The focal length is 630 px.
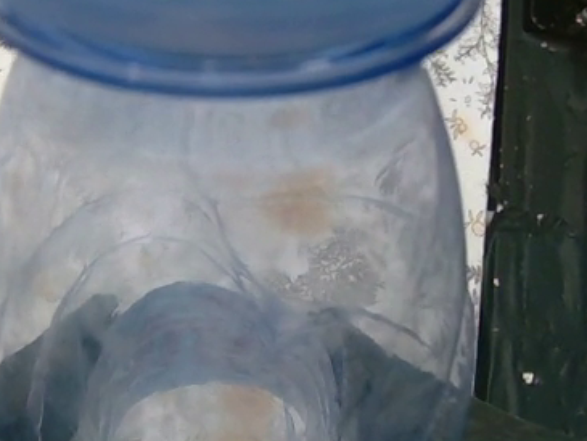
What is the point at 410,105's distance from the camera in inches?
14.82

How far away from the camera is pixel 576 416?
342mm

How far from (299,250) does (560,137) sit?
0.196 metres

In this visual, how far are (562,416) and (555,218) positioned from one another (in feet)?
0.365

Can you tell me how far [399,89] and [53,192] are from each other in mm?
205

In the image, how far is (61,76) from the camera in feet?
1.073

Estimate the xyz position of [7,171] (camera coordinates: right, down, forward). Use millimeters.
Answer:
(-144, -25, 304)

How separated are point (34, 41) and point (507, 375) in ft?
1.010

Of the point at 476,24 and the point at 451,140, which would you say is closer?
the point at 451,140

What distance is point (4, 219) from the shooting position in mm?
293

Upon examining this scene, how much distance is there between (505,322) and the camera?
0.353 metres

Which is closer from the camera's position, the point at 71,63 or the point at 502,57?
the point at 71,63

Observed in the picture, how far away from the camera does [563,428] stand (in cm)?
33.9

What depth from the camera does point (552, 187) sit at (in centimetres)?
39.1

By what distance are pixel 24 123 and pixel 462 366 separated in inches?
10.16

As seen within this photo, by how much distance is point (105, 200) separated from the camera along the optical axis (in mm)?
296

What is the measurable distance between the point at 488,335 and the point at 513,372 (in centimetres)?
2.3

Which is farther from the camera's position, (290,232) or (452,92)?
(452,92)

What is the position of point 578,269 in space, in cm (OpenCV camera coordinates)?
(15.9, 2.8, 37.4)

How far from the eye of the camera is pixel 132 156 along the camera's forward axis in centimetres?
31.0

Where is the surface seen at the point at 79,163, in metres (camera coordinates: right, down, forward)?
(-0.106, -0.028, 0.303)

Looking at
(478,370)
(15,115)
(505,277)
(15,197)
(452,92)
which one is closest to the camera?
(15,197)

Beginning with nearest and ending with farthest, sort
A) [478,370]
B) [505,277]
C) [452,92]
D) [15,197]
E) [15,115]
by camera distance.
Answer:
[15,197]
[15,115]
[478,370]
[505,277]
[452,92]
